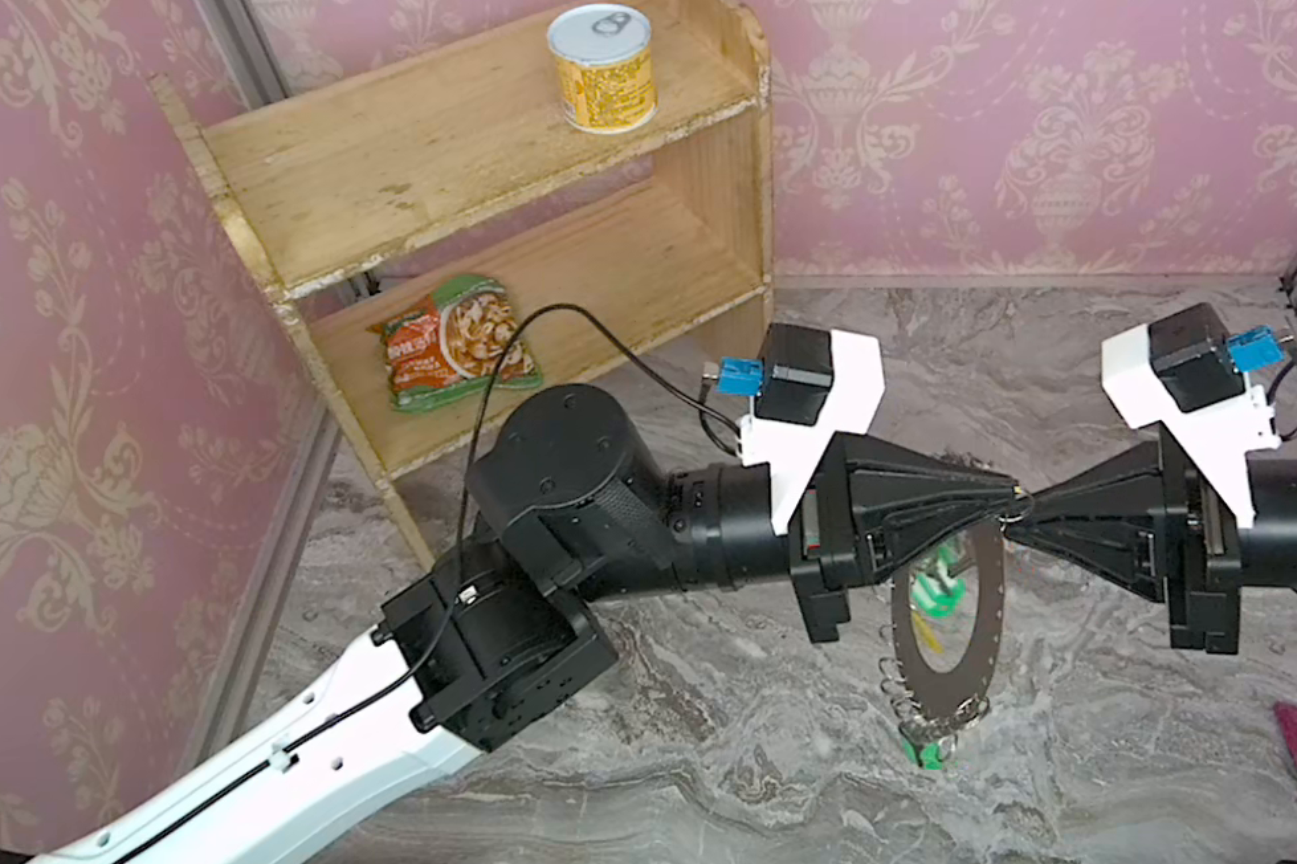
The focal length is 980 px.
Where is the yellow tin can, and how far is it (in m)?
(604, 57), 0.701 m
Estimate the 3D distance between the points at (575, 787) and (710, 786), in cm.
11.6
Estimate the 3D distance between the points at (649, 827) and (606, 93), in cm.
59.5
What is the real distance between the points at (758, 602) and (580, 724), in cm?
19.7
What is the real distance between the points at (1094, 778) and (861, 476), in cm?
56.5
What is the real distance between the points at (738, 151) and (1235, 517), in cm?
55.9
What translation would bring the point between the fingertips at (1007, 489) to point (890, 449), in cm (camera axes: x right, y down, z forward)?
-5.4, -1.9, -0.6
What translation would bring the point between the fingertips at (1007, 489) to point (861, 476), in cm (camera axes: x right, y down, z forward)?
-6.9, -0.8, -2.0
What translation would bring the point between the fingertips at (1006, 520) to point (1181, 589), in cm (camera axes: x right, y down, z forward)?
7.0, 2.5, -3.7
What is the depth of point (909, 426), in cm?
109.9
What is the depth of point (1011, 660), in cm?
91.5
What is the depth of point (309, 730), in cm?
41.7
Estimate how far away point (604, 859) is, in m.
0.810
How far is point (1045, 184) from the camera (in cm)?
116.5
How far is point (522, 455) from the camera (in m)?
0.394
